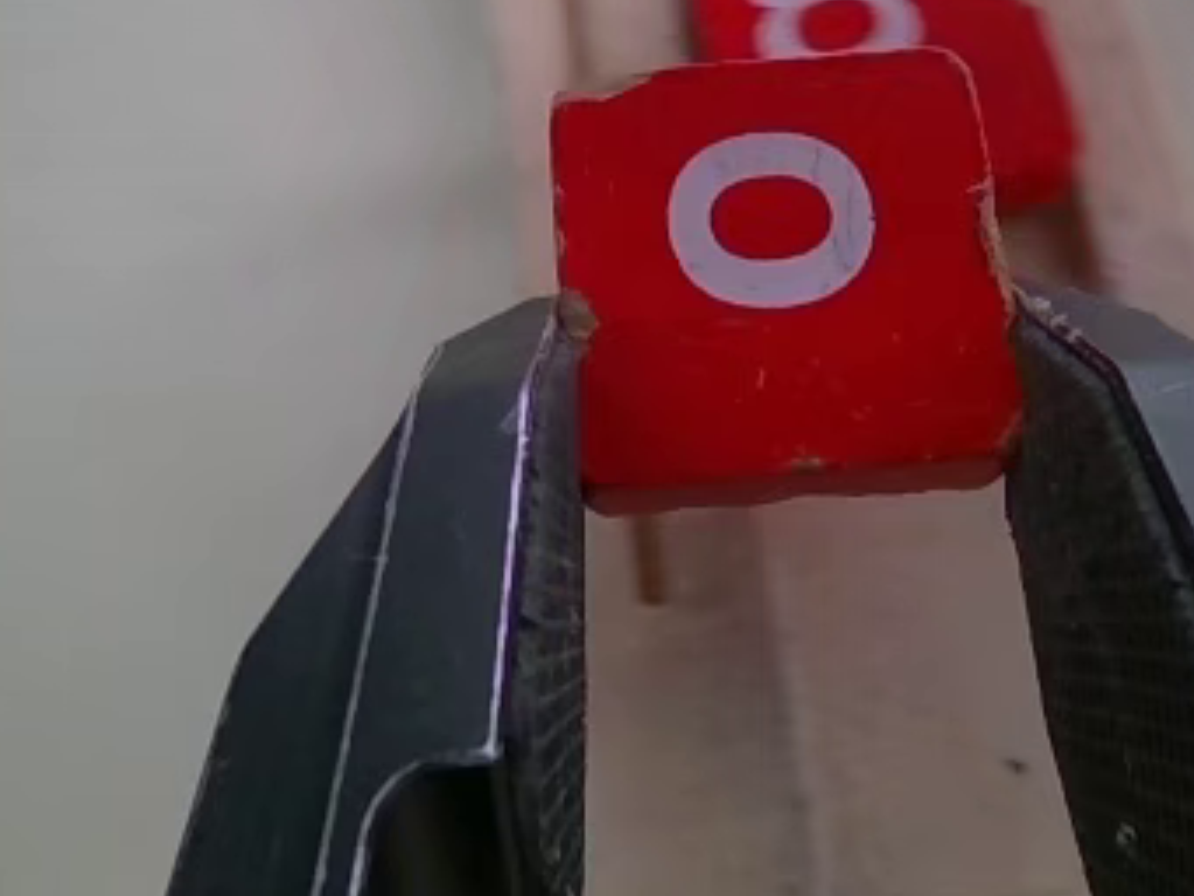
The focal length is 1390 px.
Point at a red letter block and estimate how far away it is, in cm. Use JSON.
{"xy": [786, 274], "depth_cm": 9.6}
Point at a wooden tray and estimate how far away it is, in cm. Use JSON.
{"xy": [824, 799], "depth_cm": 10.7}
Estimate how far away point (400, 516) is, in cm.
7.1
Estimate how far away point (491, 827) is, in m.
0.060
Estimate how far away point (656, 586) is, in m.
0.115
